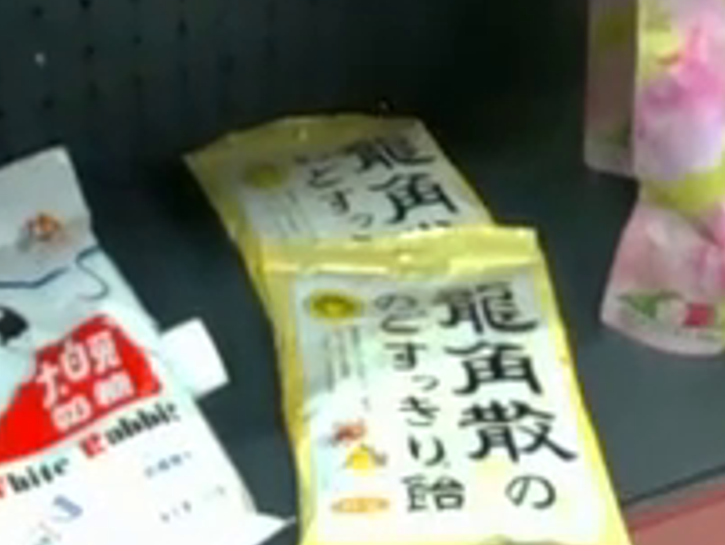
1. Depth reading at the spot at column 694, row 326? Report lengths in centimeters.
Measured from the camera, the spot at column 694, row 326 is 56.1 cm away.
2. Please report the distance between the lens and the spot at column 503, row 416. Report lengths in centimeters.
The depth at the spot at column 503, row 416 is 49.3 cm.
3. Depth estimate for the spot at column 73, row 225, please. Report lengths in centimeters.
The z-distance from the camera to the spot at column 73, row 225 is 52.3 cm.
